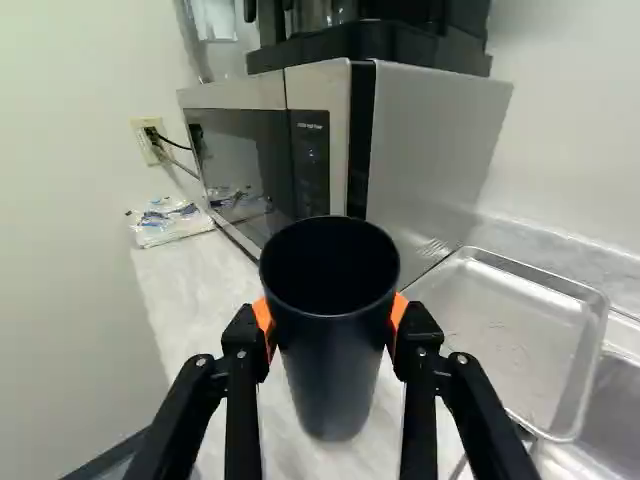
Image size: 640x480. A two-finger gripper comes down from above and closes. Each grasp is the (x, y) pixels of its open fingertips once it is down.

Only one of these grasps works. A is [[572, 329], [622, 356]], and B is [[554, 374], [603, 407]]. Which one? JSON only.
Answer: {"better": "B", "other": "slips"}

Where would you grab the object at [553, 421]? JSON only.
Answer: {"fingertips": [[559, 376], [597, 404]]}

